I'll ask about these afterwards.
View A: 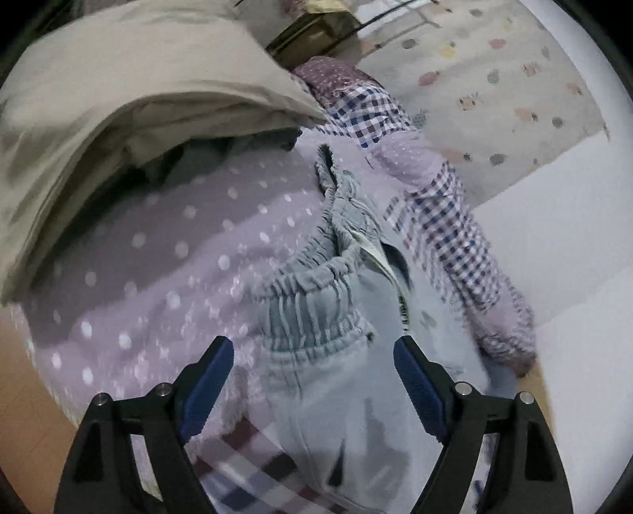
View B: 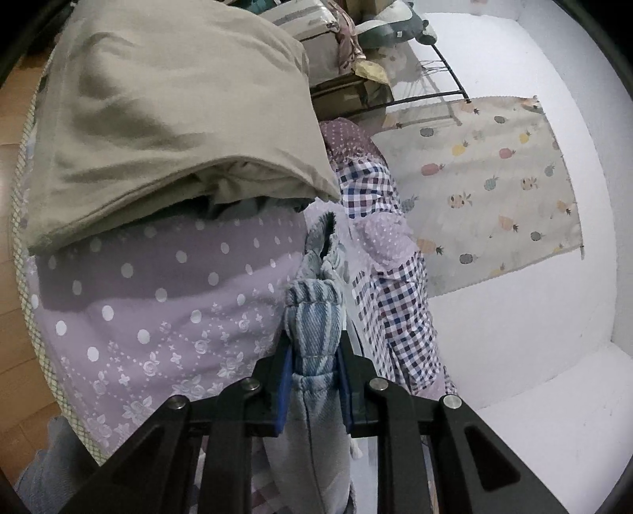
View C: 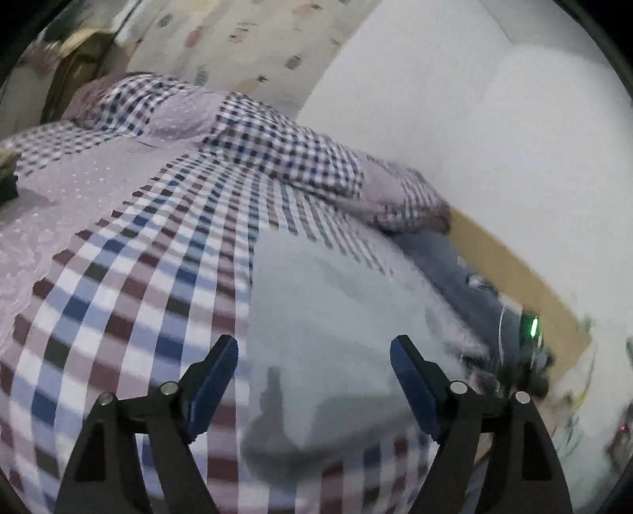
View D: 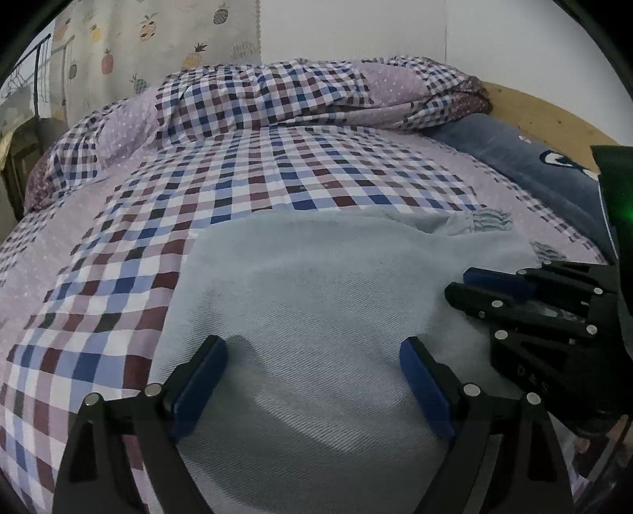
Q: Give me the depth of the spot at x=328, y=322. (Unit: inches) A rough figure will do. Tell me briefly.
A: The camera is 5 inches from the spot at x=328, y=322.
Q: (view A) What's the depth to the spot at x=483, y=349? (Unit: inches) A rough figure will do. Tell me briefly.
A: 41 inches.
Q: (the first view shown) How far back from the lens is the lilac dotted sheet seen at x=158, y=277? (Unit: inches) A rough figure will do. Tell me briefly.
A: Its depth is about 5 inches.
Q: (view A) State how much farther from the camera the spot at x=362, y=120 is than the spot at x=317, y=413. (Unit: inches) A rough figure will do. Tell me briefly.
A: 21 inches, approximately.
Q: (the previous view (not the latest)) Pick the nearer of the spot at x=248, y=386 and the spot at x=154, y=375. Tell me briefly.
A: The spot at x=154, y=375, it seems.
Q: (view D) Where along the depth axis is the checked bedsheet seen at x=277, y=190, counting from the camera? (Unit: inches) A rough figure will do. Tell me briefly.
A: 12 inches, roughly.
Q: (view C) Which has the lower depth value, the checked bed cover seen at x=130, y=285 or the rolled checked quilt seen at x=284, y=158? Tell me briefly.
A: Going with the checked bed cover.
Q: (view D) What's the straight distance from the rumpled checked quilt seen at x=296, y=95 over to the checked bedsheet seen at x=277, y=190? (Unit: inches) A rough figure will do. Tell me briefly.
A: I'd say 18 inches.
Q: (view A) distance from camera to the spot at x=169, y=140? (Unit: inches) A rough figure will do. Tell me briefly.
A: The depth is 4 inches.
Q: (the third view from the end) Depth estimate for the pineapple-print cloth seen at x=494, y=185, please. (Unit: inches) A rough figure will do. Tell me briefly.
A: Approximately 43 inches.
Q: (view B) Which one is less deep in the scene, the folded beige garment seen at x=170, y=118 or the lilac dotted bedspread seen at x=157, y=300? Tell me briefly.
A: The folded beige garment is the nearer one.
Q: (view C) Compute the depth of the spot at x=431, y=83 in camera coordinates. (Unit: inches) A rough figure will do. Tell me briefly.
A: It's about 42 inches away.
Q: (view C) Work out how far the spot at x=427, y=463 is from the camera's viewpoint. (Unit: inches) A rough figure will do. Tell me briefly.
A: Approximately 9 inches.
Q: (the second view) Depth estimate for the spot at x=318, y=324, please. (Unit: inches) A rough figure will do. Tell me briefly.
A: 4 inches from the camera.
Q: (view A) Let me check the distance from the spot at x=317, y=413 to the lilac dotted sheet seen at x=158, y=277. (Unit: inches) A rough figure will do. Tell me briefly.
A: Just about 5 inches.
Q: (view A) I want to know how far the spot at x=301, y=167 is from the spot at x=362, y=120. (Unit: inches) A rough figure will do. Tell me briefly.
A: Around 23 inches.
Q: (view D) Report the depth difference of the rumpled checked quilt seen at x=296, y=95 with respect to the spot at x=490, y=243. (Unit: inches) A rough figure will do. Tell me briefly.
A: About 15 inches further away.
